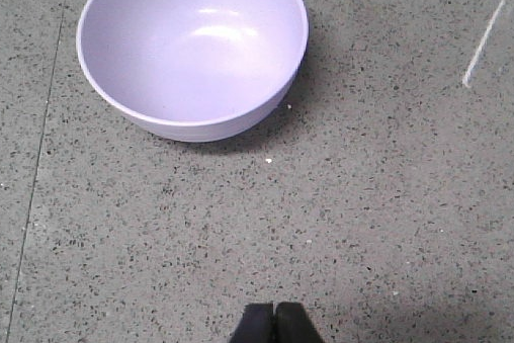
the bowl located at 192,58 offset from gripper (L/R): Left by 5.4 centimetres.
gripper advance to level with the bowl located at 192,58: 25.7 centimetres.
